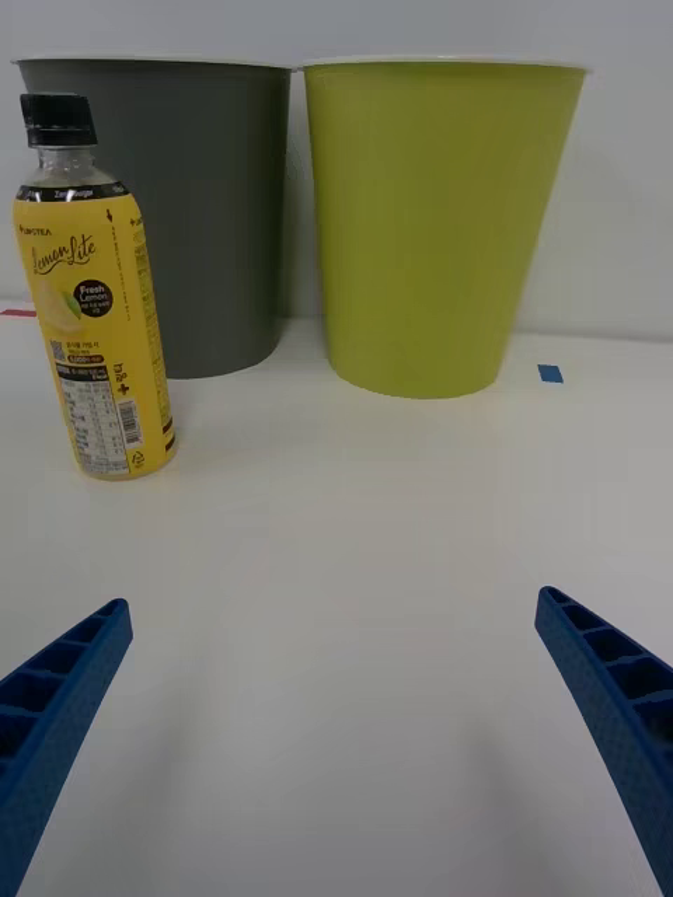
Query: Is the bottle at pixel (96, 335) farther from the left or right edge of the photo?
(A) left (B) right
Result: B
Query: Would the centre of the photo get closer to the bottle at pixel (96, 335) if the bottle at pixel (96, 335) were nudged slightly rightward?
(A) no (B) yes
Result: B
